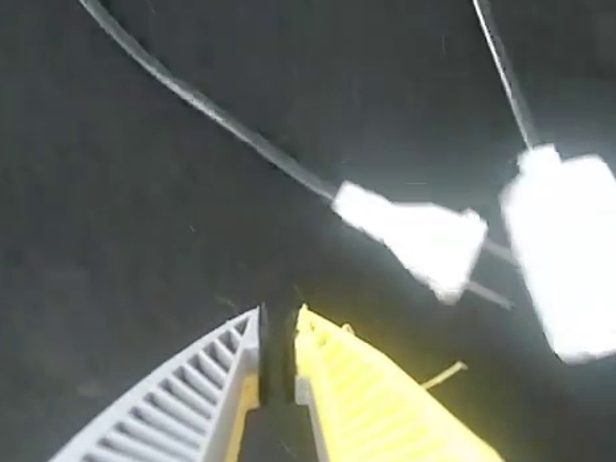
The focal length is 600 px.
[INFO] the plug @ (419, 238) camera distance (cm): 17.9
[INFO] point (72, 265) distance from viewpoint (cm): 17.6
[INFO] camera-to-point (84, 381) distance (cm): 16.7
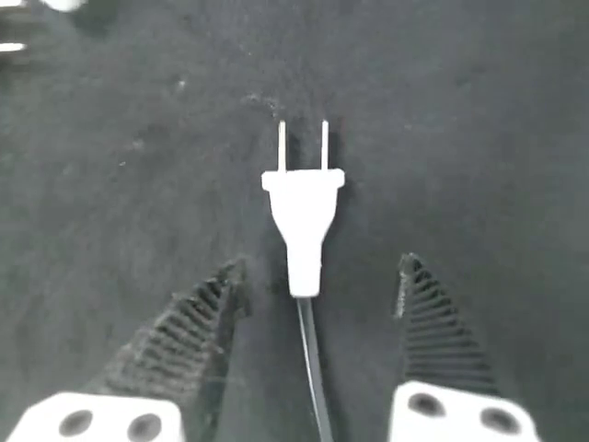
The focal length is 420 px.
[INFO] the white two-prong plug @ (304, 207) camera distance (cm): 12.8
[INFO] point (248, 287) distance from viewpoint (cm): 13.8
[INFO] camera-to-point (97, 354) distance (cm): 13.9
